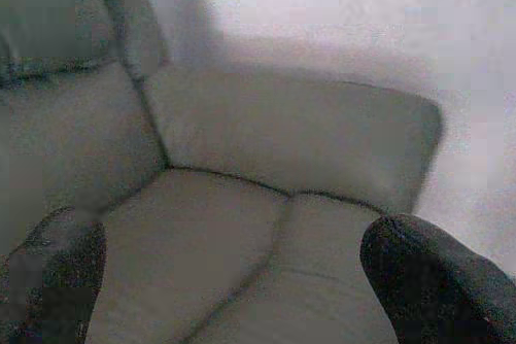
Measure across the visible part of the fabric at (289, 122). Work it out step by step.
Physical size ≈ 21.9 cm
Endpoints: (277, 187), (298, 79)
Size in pixels = √((298 − 277)² + (187 − 79)²) = 110 px
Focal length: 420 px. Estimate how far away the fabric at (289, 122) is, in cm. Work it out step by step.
Distance from the camera = focal length × physical size ÷ size in pixels = 420 × 21.9 ÷ 110 = 83.6 cm
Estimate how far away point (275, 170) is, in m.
0.819
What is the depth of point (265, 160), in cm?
82.3
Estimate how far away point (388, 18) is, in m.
1.026
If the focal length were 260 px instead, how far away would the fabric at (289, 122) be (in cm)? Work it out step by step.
Distance from the camera = focal length × physical size ÷ size in pixels = 260 × 21.9 ÷ 110 = 51.8 cm
